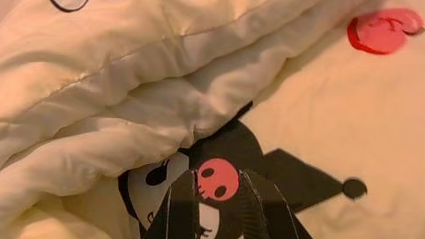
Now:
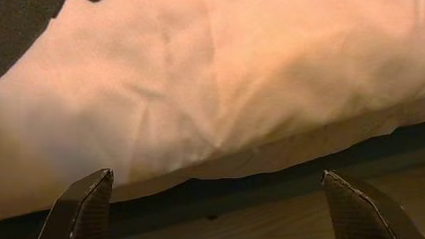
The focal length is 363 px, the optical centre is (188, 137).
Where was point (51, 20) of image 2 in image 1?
hidden
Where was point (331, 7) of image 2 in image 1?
out of view
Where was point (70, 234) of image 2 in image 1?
on the gripper
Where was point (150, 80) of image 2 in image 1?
out of view
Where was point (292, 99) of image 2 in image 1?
out of view
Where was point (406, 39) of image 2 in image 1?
out of view
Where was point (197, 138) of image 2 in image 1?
out of view
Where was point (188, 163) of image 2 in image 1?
out of view
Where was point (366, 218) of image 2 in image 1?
on the gripper
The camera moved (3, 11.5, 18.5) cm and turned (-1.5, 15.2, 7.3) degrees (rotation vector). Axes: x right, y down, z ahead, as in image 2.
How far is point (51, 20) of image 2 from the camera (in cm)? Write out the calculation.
Same point in image 1: hidden, so can't triangulate
Estimated depth ≈ 14.2 cm
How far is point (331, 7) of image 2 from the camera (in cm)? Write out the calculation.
Same point in image 1: out of view, so can't triangulate
Estimated depth ≈ 14.0 cm
